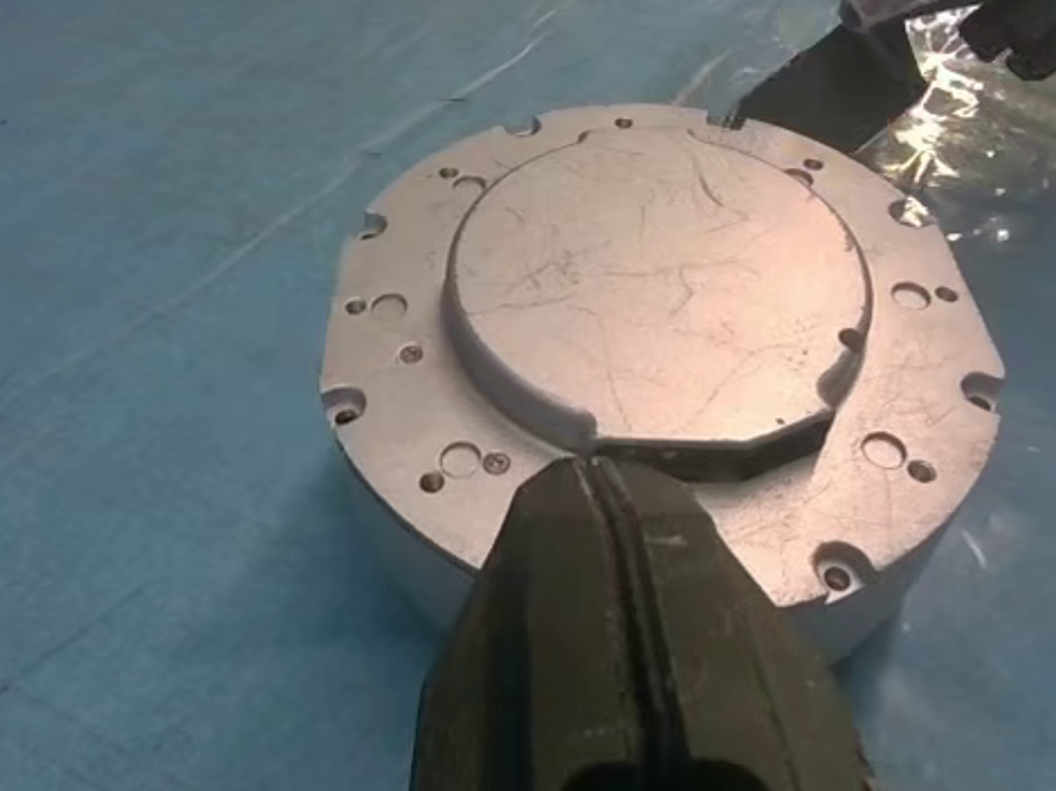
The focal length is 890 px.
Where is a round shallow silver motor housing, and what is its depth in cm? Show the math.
Location: (659, 286)
Edge pixels: (327, 343), (994, 404)
Span in pixels = sqrt((994 - 327)^2 + (404 - 343)^2) = 670 px
True span: about 8.9 cm
Distance from the camera = focal length * true span / span in pixels = 890 * 8.9 / 670 = 11.8 cm
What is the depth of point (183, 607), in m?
0.138
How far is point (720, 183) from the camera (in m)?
0.136
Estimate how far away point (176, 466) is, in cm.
15.8
